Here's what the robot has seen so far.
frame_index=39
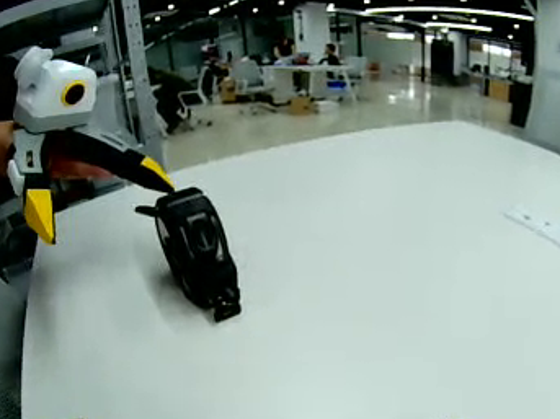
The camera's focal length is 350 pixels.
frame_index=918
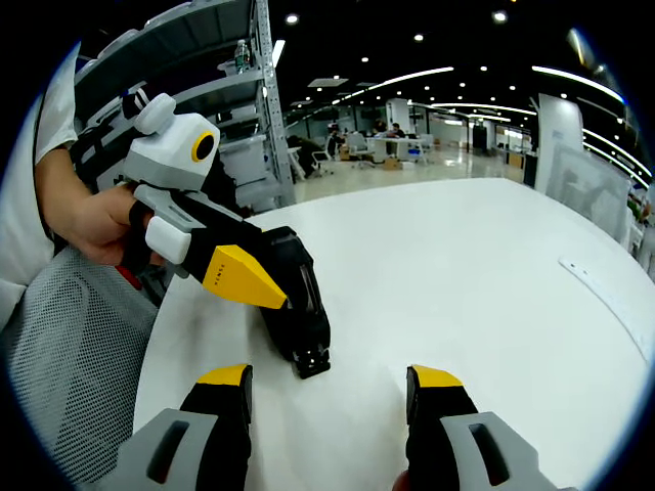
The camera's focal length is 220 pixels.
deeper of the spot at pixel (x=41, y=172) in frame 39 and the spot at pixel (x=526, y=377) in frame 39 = spot at pixel (x=41, y=172) in frame 39
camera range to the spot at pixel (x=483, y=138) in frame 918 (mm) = 4214
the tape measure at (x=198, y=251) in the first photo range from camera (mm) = 262
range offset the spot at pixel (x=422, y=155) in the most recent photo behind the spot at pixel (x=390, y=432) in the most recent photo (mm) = 3797
